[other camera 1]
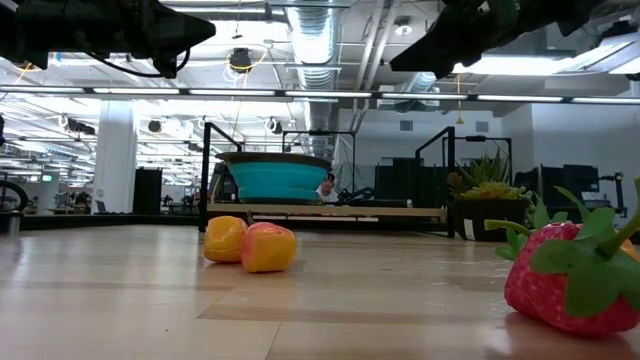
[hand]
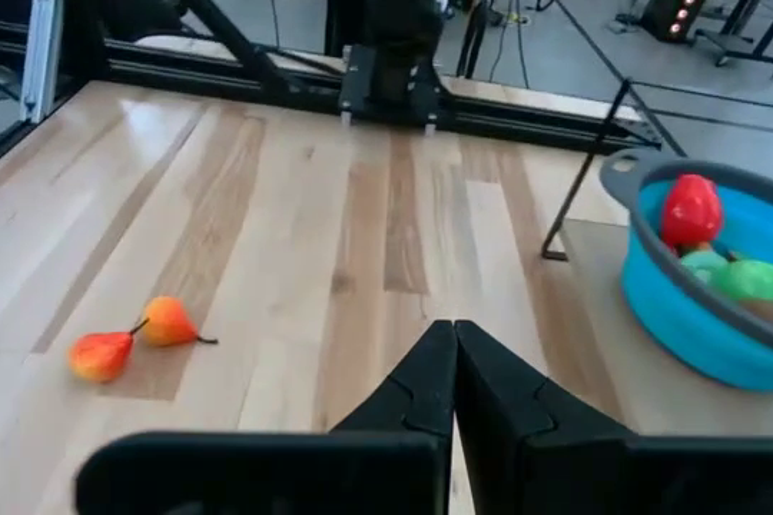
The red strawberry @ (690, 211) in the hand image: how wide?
~1.7 in
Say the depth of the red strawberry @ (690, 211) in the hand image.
~14.1 in
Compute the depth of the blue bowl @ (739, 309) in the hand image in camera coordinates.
~10.0 in
